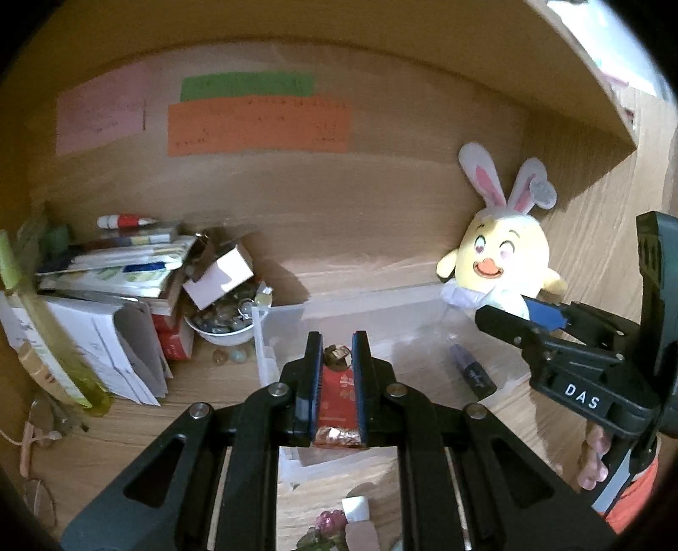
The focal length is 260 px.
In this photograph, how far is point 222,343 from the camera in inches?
10.18

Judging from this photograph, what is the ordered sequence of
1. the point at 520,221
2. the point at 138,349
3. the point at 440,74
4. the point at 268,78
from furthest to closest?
the point at 520,221
the point at 440,74
the point at 268,78
the point at 138,349

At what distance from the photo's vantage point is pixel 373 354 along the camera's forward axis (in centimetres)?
30.7

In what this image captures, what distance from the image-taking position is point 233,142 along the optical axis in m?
0.241

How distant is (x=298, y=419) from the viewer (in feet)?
0.216

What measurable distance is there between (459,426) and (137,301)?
0.217 metres

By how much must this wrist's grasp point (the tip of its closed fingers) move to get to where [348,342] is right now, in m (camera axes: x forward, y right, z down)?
(0.179, 0.012, 0.048)

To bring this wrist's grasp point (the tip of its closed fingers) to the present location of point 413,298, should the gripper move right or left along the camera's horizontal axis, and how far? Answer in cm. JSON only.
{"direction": "right", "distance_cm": 9.2}

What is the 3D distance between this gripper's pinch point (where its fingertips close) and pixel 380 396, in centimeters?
5.7

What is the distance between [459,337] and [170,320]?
351 mm

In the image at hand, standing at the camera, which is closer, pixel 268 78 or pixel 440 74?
pixel 268 78

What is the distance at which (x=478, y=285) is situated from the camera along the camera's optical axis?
326 mm

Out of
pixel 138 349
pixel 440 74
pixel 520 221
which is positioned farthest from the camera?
pixel 520 221

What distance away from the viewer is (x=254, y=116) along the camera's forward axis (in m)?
0.232

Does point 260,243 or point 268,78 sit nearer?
point 268,78

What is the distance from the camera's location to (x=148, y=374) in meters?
0.187

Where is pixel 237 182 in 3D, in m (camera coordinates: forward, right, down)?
(0.268, -0.115, -0.104)

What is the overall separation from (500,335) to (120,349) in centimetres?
27.7

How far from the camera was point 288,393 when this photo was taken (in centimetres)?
7.4

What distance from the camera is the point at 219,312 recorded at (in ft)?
0.827

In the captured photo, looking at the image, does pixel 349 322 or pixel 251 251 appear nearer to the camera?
pixel 349 322

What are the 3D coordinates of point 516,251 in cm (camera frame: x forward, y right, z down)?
(28.8, 23.7, -3.1)

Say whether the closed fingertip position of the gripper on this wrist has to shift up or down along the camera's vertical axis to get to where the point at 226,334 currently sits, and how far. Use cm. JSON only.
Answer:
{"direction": "down", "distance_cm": 2.6}

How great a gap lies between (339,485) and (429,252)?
0.355 meters

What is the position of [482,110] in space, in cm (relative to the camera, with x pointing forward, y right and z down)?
(28.7, 21.3, -24.2)

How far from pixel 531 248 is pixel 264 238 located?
1.172 ft

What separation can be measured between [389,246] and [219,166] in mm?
257
